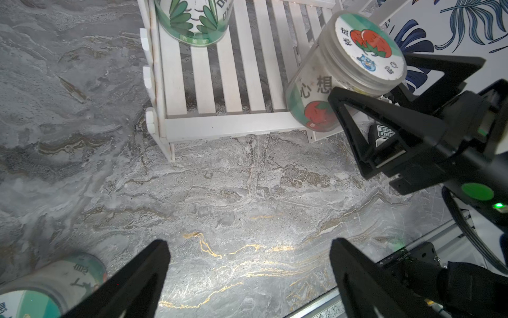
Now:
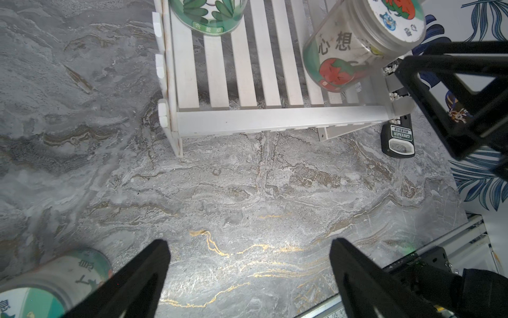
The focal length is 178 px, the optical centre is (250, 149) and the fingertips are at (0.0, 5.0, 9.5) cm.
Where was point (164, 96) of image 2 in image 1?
[153, 105]
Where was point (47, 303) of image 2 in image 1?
[43, 305]
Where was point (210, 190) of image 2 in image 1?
[203, 193]
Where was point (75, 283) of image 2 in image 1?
[70, 286]
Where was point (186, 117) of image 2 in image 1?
[174, 124]
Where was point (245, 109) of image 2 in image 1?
[231, 114]
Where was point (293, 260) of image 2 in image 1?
[284, 259]
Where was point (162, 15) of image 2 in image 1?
[150, 30]
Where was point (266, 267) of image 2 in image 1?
[258, 267]
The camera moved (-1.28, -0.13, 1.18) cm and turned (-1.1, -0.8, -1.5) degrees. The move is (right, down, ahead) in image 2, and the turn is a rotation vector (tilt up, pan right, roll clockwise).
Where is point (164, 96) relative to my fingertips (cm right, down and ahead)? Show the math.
Match in image 1: (153, 105)
Lens distortion: small
Corrected for the turn = (153, 105) rotated by (1.1, 0.8, 1.5) degrees = (157, 99)
Disparity in x = 157 - 164 = -7 px, too small to triangulate
Depth by eye ≈ 15.9 cm
Right of the camera ≈ -7.7 cm
Down from the camera ≈ -4.4 cm
From the fingertips = (right, down, depth) - fingertips = (-7.7, -4.4, 15.9) - (0.0, 5.0, 9.5) = (-7.7, -9.4, 6.4) cm
Would the fingertips close on that exact spot? no
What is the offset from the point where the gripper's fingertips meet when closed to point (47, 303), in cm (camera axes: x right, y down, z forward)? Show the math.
Match in image 1: (43, 305)
Lens distortion: small
Corrected for the turn = (43, 305) rotated by (1.1, 0.8, 1.5) degrees = (48, 291)
Disparity in y = 291 - 303 = -12 px
Pixels from centre = 291 - 149 = 142 px
Depth = (focal length · move down - pixels from centre · move ahead) / disparity = (178 · (-0.13) - 142 · 1.18) / (-12) = (-23.14 - 167.56) / (-12) = -190.7 / (-12) = 15.9 cm
Right of the camera ≈ -18.1 cm
Down from the camera ≈ 12.9 cm
From the fingertips = (right, down, depth) - fingertips = (-18.1, 12.9, 15.9) - (0.0, 5.0, 9.5) = (-18.1, 7.9, 6.4) cm
Would the fingertips close on that exact spot? no
